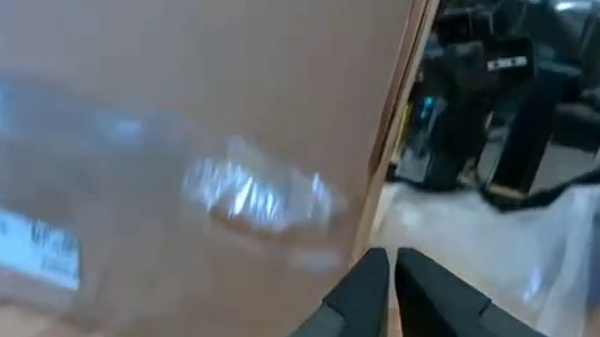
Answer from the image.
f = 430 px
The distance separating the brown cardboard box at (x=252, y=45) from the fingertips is 150 mm.
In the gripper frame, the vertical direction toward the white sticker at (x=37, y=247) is down.
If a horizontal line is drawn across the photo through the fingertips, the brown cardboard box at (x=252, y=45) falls above it.
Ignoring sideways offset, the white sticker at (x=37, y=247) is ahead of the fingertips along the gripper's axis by 145 mm.
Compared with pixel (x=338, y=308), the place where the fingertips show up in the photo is higher.
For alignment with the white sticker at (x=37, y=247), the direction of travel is left.
